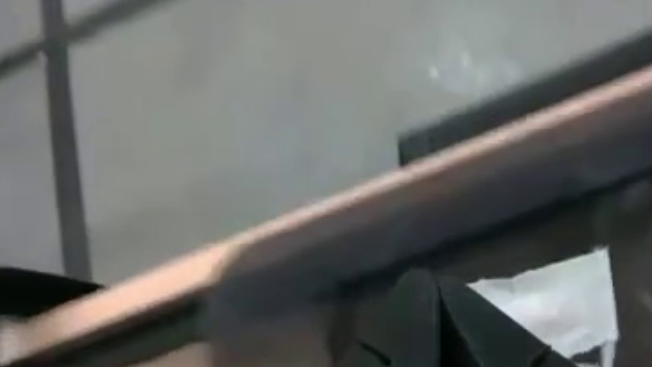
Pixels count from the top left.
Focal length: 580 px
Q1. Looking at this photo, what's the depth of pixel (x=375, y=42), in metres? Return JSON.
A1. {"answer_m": 1.27}

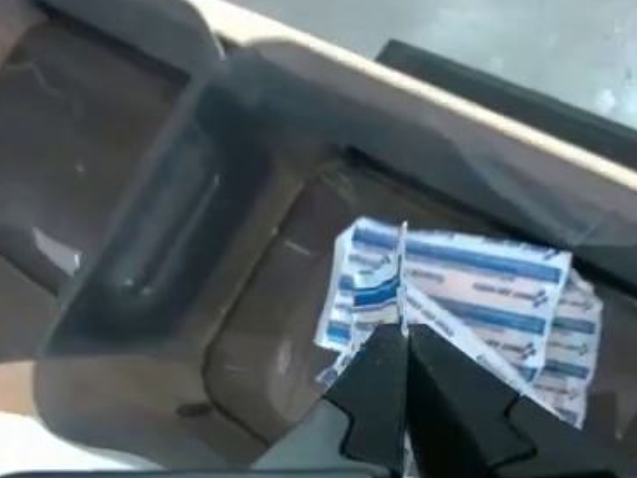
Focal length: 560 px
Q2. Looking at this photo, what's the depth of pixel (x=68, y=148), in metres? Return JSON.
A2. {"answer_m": 0.31}

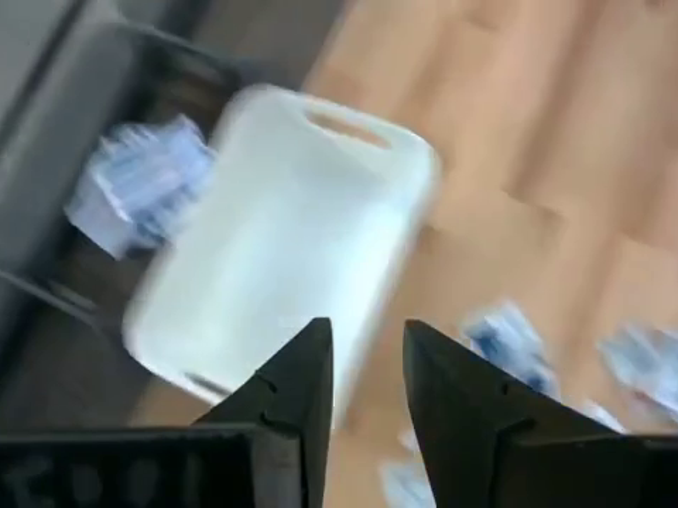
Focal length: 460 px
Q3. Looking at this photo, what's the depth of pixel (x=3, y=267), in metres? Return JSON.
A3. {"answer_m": 0.32}

